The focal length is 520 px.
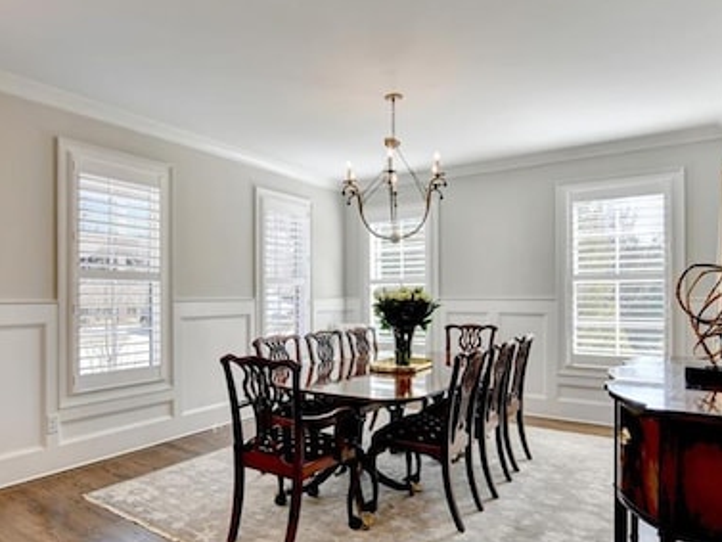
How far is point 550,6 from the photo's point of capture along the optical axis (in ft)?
9.31

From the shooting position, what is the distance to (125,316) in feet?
13.2

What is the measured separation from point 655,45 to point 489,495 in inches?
111

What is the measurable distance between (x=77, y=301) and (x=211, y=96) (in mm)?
1807

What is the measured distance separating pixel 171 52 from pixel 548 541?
3.42 meters

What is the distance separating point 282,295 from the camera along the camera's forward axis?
575 centimetres

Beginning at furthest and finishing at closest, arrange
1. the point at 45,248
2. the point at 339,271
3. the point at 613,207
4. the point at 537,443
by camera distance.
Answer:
the point at 339,271, the point at 613,207, the point at 537,443, the point at 45,248

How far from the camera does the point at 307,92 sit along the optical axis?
150 inches

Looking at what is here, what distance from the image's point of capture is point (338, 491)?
3254 mm

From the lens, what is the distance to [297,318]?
19.6 ft

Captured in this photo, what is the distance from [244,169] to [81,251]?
2.03 metres

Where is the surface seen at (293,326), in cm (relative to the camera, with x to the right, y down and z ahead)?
(-79, 65, 590)

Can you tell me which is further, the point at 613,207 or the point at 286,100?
the point at 613,207

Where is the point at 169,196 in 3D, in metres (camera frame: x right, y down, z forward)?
(-1.69, -0.64, 4.46)

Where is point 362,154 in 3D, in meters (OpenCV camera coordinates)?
(-0.01, -1.17, 5.48)

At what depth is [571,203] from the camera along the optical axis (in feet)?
18.0

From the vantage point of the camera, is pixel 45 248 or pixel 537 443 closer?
pixel 45 248

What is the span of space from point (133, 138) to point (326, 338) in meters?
2.28

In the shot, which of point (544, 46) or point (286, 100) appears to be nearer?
point (544, 46)

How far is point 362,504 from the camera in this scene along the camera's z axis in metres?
2.93

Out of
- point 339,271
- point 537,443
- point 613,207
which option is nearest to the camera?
point 537,443

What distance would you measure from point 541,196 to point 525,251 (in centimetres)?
58

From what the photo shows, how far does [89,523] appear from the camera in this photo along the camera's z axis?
266cm
